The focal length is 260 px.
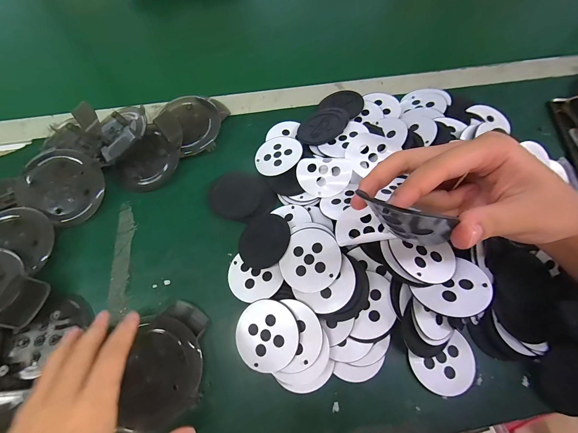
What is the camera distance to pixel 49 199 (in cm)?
29.2

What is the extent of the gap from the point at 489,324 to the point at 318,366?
0.576 ft

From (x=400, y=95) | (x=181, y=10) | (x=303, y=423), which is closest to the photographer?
(x=303, y=423)

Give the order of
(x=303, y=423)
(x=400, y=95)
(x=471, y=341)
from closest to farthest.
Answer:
(x=303, y=423), (x=471, y=341), (x=400, y=95)

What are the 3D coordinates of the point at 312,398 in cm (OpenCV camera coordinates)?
(2.1, 16.7, 23.4)

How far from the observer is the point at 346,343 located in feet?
0.80

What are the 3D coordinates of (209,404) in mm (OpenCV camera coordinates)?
(-72, 170, 232)

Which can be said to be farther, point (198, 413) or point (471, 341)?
point (471, 341)

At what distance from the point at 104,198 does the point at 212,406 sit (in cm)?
25.7

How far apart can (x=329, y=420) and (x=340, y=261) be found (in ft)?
0.46

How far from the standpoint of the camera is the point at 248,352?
242mm

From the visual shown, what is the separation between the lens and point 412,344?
9.35 inches

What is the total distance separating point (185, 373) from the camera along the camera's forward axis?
233mm

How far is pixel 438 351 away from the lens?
25.1 centimetres

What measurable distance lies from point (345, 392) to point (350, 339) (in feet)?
0.16

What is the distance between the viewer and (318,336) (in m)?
0.24

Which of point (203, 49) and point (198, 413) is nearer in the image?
point (198, 413)

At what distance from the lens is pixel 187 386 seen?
23.0 centimetres

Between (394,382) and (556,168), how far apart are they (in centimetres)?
33.0

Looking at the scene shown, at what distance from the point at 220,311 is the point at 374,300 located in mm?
153

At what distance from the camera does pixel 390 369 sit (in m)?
0.25

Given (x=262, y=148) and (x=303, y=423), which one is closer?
(x=303, y=423)

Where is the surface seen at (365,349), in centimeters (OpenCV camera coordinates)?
(7.3, 12.7, 24.4)
